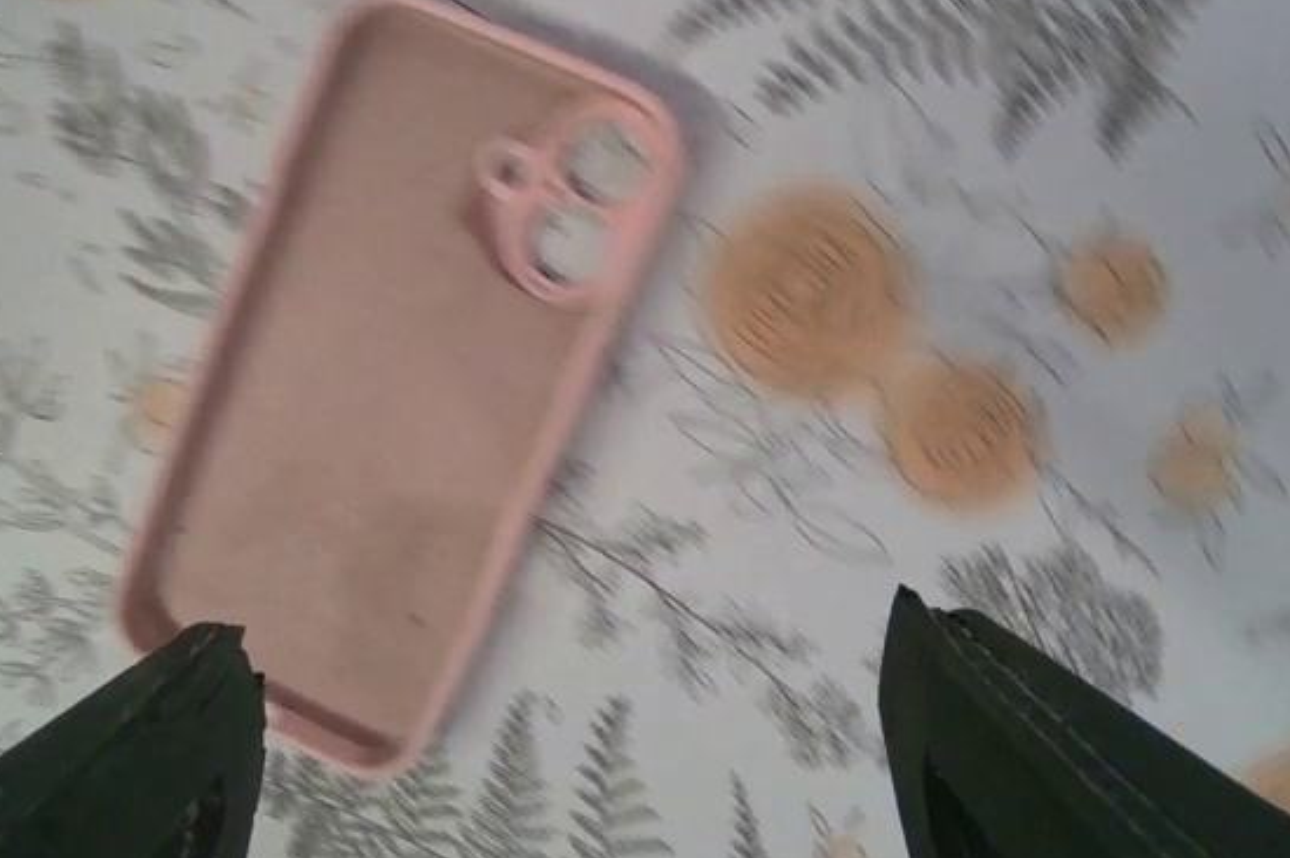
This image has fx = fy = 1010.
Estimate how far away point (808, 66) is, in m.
0.195
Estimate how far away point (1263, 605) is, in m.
0.191
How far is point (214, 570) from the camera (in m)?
0.221
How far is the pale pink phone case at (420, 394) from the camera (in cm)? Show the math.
True size ≈ 7.7 cm
Endpoints: (227, 309), (557, 455)
Size in the image = √((557 - 227)² + (455 - 309)²) = 361 px
Distance from the camera = focal length · true size / size in the image = 1010 · 7.7 / 361 = 21.5 cm
